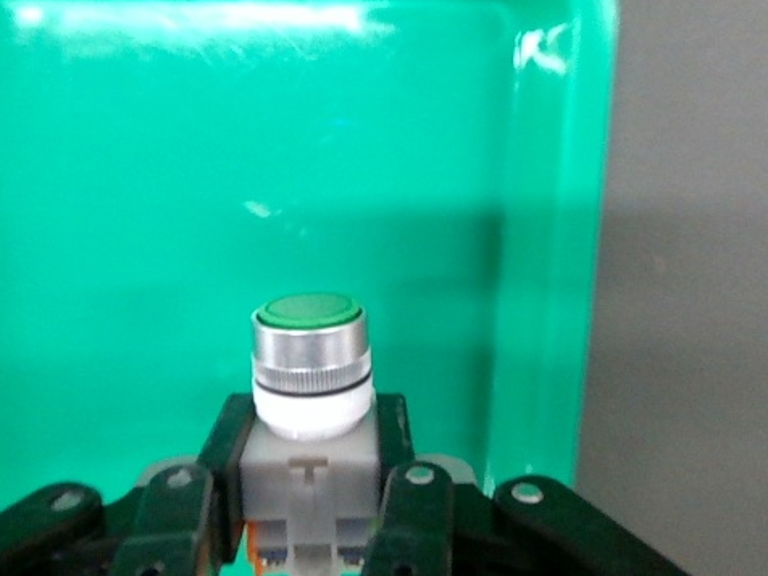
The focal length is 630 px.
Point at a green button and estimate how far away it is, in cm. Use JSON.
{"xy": [313, 310], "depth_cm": 14.5}
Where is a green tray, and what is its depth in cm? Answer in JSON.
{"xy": [134, 116], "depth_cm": 22.6}
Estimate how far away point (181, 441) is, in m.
0.249
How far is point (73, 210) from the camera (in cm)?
23.2
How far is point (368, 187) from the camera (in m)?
0.231
